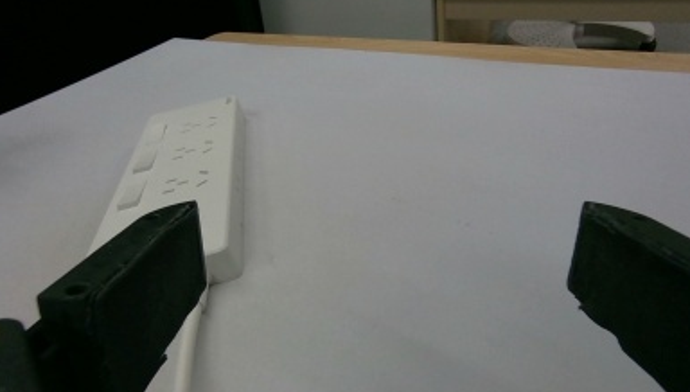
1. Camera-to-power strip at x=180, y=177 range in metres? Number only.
0.279
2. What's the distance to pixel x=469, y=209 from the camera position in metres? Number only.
0.236
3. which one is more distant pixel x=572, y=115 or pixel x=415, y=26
pixel x=415, y=26
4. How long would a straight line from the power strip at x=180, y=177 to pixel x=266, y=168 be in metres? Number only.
0.065
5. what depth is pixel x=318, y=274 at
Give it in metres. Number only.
0.218
